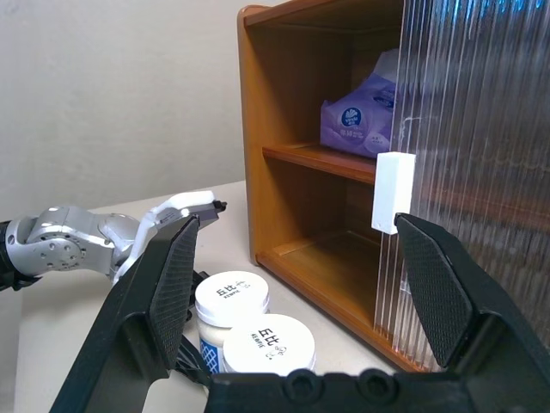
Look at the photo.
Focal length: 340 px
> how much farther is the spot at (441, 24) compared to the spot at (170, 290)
Approx. 0.118 meters.
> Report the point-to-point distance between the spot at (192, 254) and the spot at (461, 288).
Approx. 0.070 meters.
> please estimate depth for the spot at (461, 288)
Approx. 0.072 meters.
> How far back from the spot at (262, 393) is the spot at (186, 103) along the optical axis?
Approx. 0.859 meters.
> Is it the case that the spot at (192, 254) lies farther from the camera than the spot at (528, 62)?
No.
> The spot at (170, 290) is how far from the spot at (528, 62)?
Approx. 0.203 meters.
